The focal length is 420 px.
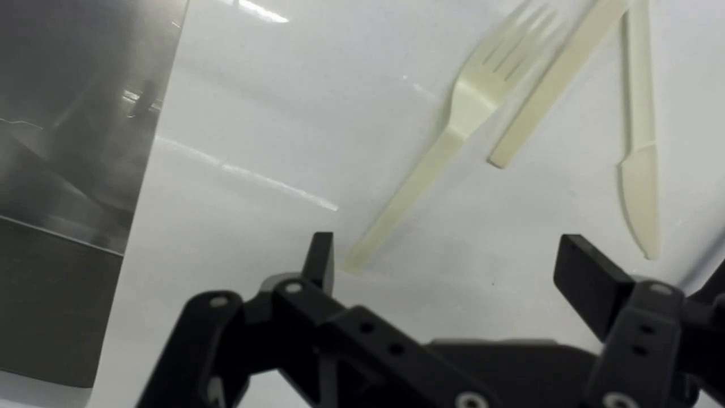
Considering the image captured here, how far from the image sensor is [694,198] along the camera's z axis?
0.212m

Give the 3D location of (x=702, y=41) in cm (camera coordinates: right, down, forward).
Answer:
(14.8, -7.2, 18.3)

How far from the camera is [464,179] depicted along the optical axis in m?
0.203

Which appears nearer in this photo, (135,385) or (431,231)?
(431,231)

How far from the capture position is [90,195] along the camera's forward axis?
0.366m

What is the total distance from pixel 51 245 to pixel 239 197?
0.883 ft

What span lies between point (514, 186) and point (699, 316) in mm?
103

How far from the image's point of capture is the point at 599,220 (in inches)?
8.43

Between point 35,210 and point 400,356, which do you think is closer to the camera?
point 400,356

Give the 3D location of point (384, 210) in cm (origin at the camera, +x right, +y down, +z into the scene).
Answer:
(0.9, 0.3, 20.7)

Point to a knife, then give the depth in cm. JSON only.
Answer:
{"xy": [639, 169], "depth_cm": 20.4}

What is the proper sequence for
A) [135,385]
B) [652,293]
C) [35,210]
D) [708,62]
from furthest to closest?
[35,210] → [135,385] → [708,62] → [652,293]

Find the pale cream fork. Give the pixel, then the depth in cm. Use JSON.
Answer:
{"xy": [422, 169], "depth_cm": 20.0}

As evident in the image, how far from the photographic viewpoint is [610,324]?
0.127m

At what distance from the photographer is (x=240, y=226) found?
0.208 m

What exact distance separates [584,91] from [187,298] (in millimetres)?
222

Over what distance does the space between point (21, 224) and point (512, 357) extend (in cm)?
43.9

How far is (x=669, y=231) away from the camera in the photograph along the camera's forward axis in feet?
0.716

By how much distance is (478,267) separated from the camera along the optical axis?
0.222m
